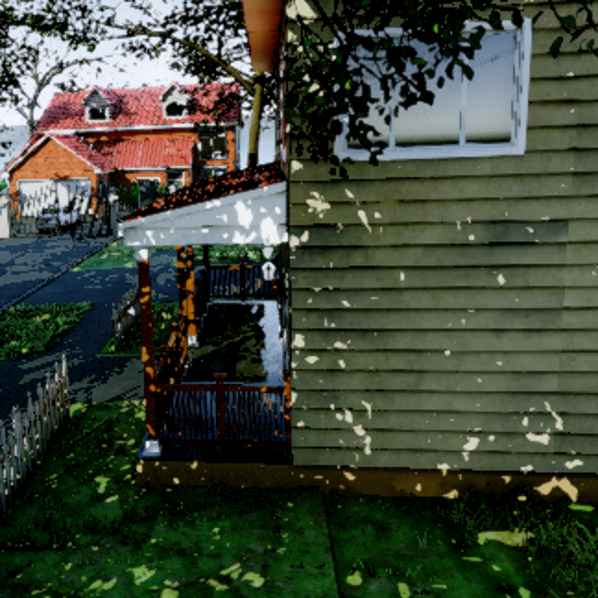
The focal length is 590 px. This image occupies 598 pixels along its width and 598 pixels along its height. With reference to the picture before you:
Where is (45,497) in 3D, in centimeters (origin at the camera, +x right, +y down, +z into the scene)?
(-329, 256, 738)

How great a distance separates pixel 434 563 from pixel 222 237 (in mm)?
4107

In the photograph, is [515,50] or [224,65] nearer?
[515,50]

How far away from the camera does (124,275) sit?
20450mm

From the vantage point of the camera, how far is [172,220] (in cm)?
681

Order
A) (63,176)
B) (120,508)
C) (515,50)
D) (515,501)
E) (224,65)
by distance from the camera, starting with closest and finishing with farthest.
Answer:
(515,50) < (120,508) < (515,501) < (224,65) < (63,176)

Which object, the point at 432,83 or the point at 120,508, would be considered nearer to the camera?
the point at 432,83

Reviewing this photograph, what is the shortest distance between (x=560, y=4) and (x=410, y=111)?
1.76 meters

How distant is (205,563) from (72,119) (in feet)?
142

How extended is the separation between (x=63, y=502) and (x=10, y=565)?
1.17 meters

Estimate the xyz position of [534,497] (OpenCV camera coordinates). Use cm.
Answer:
(270, 232, 794)

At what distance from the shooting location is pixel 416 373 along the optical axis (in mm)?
7443

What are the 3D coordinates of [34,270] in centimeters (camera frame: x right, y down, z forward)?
(-1054, -114, 2200)

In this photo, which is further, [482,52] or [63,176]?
[63,176]

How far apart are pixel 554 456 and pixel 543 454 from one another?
12cm

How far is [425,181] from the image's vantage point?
22.6 feet

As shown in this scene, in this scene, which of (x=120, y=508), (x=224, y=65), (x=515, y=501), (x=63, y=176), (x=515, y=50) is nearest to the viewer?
(x=515, y=50)

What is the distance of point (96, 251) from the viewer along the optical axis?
25985 millimetres

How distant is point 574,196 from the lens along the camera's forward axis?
702 centimetres

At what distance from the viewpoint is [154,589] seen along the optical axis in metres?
5.95

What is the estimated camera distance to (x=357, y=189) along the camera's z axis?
269 inches

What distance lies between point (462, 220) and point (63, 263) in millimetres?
20239

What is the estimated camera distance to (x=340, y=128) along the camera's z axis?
5.39 metres
